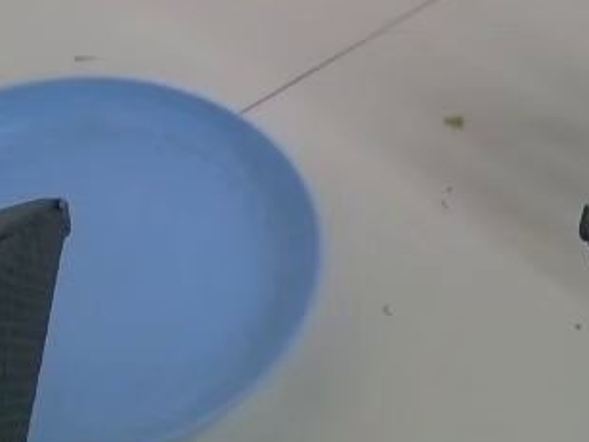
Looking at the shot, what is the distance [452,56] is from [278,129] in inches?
5.14

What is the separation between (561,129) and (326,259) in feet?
0.542

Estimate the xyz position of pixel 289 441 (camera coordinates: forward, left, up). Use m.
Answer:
(0.257, 0.002, -0.073)

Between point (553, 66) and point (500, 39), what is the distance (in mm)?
37

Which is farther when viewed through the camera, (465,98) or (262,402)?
(465,98)

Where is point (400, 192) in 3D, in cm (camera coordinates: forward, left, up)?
(35.3, -4.9, 1.4)

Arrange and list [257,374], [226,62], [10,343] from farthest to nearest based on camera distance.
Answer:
[226,62], [257,374], [10,343]

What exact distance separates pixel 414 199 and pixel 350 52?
0.407ft

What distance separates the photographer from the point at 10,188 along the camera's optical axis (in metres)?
0.322

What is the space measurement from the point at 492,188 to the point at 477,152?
26mm

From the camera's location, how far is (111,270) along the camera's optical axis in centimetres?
29.7

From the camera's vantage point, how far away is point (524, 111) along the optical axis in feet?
1.344

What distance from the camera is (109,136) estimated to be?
1.146 ft

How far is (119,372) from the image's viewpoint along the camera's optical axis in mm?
265

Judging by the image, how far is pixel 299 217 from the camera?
312mm

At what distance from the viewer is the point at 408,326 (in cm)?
29.7

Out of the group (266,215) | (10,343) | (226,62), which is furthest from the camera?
(226,62)

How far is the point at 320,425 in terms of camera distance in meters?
0.263

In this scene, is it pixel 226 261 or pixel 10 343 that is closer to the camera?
pixel 10 343

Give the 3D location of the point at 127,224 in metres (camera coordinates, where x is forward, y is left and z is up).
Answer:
(0.315, 0.070, -0.001)

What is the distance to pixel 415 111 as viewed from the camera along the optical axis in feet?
1.309

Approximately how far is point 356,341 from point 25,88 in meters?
0.190

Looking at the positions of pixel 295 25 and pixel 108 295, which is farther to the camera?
pixel 295 25
